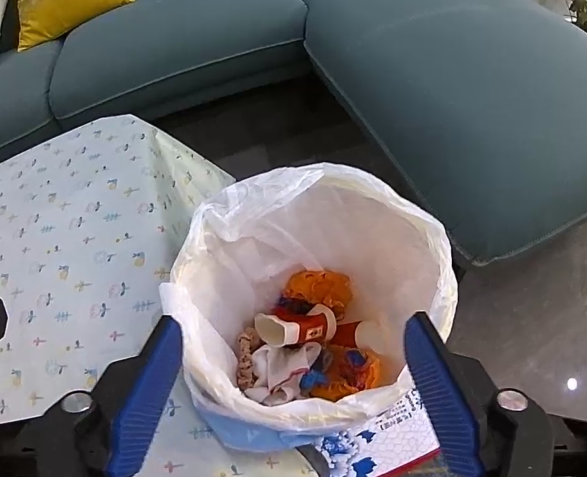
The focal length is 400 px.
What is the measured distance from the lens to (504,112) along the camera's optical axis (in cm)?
55.3

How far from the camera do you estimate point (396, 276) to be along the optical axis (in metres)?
0.436

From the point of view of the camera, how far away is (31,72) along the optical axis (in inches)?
34.18

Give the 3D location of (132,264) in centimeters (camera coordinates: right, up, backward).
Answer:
(-16.9, -2.8, -39.6)

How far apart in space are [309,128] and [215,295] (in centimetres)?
88.0

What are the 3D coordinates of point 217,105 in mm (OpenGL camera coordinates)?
(-258, 447, -1278)

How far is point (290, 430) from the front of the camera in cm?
26.8

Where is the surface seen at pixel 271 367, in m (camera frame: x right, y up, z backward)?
(-0.026, -0.153, -0.454)

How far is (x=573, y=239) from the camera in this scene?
0.870 m

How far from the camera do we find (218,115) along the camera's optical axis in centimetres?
124.7

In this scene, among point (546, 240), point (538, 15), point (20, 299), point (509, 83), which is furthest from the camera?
point (538, 15)

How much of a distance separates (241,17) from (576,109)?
79.2 cm

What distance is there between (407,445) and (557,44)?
2.815 feet

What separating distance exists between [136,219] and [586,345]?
927 mm

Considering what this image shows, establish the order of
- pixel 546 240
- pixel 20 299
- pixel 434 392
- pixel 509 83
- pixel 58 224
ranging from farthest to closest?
pixel 509 83, pixel 546 240, pixel 58 224, pixel 20 299, pixel 434 392

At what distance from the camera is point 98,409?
7.5 cm

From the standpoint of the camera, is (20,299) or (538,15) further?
(538,15)

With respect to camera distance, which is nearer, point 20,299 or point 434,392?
point 434,392

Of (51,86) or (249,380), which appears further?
(51,86)

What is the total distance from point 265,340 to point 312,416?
20.5cm

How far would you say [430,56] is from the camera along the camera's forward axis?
25.79 inches

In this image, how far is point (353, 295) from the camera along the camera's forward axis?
52.2cm

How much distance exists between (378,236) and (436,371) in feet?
1.115
